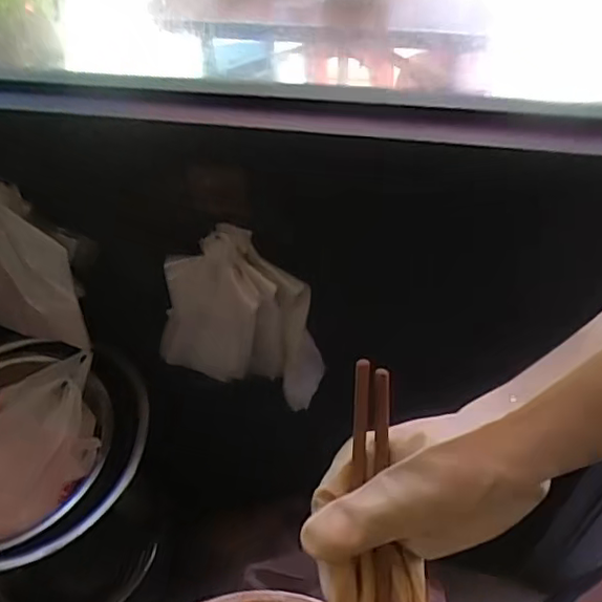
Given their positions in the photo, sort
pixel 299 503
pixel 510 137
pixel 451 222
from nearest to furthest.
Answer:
1. pixel 510 137
2. pixel 451 222
3. pixel 299 503

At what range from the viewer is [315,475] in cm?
107.7

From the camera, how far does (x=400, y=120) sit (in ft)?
1.91

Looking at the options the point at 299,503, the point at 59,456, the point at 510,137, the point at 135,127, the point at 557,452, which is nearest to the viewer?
the point at 557,452

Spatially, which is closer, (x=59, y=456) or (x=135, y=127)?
(x=135, y=127)

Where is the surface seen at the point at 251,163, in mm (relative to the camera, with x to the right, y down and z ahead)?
(-52, -144, 646)

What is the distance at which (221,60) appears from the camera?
1686 mm

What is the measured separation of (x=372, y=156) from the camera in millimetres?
591

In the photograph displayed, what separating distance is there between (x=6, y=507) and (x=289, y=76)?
1.63 metres

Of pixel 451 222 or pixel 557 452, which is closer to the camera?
pixel 557 452

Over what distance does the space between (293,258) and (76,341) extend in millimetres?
335

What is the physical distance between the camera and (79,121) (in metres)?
0.63

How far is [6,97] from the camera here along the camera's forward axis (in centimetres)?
64.3

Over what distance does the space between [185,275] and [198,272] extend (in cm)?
2.0

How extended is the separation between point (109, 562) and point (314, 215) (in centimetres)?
70.6

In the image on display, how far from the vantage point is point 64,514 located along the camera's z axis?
0.79 meters

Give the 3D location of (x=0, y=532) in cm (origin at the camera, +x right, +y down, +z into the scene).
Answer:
(-40.7, 31.3, 83.6)

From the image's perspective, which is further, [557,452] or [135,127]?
[135,127]

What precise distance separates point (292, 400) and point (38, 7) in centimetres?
212.0

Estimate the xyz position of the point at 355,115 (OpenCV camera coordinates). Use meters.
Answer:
(0.051, -0.176, 0.593)

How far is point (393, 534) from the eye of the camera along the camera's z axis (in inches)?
12.59

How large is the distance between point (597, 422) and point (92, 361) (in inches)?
29.91

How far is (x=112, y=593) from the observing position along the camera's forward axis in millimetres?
1053
